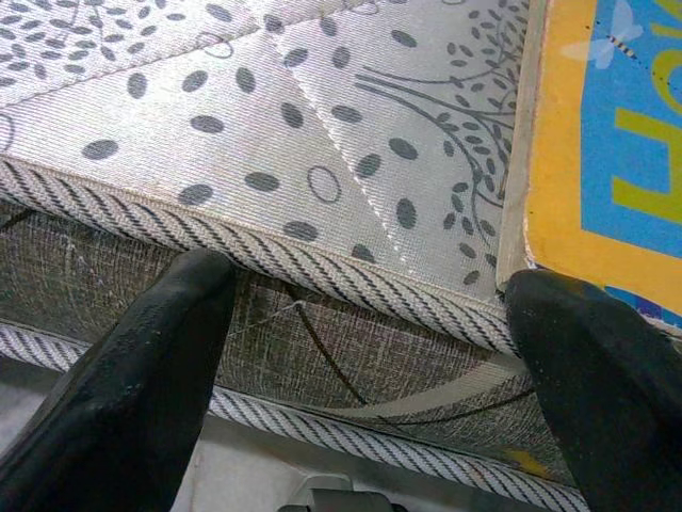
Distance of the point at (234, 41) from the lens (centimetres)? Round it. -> Approximately 13 cm
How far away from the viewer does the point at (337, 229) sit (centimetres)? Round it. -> Approximately 11 cm
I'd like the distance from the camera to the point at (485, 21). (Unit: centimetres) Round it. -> Approximately 15 cm
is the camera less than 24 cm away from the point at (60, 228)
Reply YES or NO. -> YES
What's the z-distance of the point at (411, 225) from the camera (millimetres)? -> Approximately 115 mm
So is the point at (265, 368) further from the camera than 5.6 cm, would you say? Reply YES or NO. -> YES
